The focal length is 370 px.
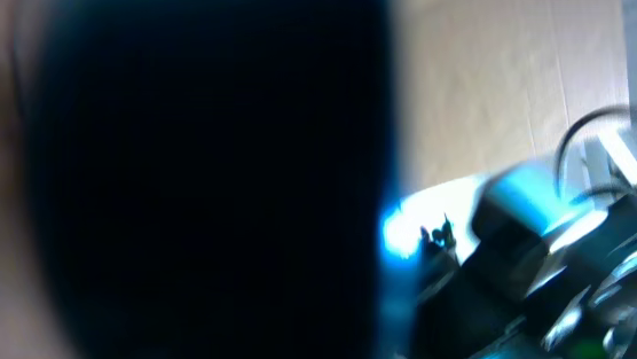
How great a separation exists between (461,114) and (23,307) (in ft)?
2.751

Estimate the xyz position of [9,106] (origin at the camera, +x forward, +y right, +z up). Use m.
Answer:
(0.277, -0.236, 0.056)

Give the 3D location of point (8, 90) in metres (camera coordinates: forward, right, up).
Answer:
(0.280, -0.239, 0.069)

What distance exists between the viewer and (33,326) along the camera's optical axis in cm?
23.8

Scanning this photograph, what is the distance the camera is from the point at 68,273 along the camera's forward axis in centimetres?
26.7

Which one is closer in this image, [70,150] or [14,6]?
[70,150]

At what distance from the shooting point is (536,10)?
2.509 feet

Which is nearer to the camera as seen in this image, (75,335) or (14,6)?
(75,335)

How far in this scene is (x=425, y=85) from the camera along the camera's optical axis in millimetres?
833

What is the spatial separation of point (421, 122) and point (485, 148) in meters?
0.167

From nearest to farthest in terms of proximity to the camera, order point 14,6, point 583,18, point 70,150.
point 70,150 → point 14,6 → point 583,18

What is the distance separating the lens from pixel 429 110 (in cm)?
85.4

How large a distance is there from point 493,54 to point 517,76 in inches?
2.90

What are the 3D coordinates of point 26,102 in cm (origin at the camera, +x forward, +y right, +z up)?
(29.1, -23.4, 6.2)

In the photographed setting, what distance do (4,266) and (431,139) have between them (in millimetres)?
814

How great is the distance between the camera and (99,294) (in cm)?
26.8

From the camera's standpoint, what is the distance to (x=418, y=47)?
805 millimetres

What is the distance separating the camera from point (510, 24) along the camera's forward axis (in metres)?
0.778

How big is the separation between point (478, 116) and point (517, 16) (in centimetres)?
21.3

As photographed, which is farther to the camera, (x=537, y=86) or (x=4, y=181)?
(x=537, y=86)

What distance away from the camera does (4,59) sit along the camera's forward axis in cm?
28.5

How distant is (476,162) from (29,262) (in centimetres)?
87.2

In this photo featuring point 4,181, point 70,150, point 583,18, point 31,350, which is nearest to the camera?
point 31,350
